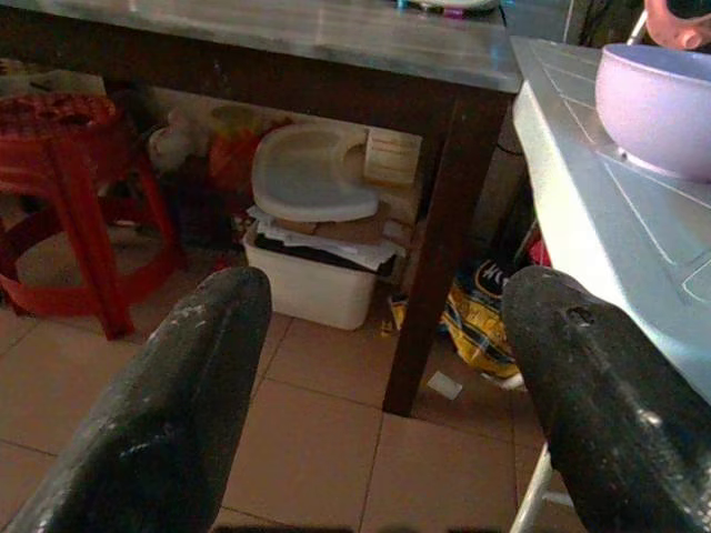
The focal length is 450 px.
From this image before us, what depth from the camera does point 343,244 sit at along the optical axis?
0.909m

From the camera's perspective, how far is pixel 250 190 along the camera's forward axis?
1103mm

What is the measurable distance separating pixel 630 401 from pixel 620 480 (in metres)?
0.011

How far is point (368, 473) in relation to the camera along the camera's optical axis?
2.644 ft

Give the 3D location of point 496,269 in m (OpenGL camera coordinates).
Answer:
(0.281, -0.005, -0.930)

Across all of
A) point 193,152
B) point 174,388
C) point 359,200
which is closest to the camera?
point 174,388

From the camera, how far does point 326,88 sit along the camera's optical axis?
53.0 centimetres

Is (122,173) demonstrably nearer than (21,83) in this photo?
Yes

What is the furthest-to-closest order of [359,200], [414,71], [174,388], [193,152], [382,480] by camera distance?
[193,152]
[359,200]
[382,480]
[414,71]
[174,388]

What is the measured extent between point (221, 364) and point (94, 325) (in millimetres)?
1064

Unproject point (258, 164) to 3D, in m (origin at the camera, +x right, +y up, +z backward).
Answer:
(-0.232, 0.234, -1.039)

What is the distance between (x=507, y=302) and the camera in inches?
4.06

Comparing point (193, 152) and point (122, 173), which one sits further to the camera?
point (193, 152)

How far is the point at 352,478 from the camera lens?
79.7 centimetres

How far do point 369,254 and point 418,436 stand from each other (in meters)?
0.366

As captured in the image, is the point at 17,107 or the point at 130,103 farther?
the point at 130,103

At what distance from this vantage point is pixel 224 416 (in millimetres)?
72

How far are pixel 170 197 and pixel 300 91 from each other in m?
0.714

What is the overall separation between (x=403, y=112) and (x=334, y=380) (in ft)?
1.934

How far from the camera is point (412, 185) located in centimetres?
104.3

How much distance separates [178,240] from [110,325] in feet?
0.807

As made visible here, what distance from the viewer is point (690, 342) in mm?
164

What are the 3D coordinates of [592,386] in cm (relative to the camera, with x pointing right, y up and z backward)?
(3.5, -1.8, -6.7)
